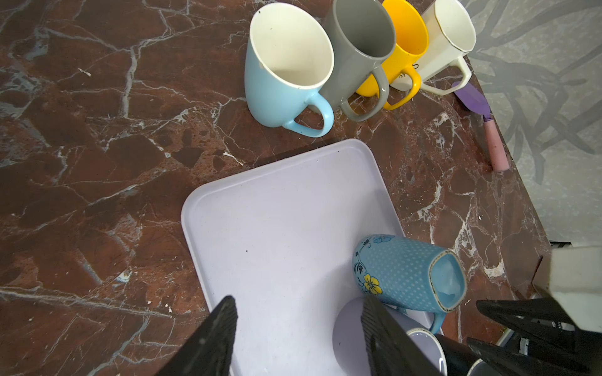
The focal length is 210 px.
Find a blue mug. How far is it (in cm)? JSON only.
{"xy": [410, 272], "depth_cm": 21.3}
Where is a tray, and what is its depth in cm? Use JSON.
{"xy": [274, 223], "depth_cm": 26.2}
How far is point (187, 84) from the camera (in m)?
0.257
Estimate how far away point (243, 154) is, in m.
0.267
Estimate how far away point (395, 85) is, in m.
0.377
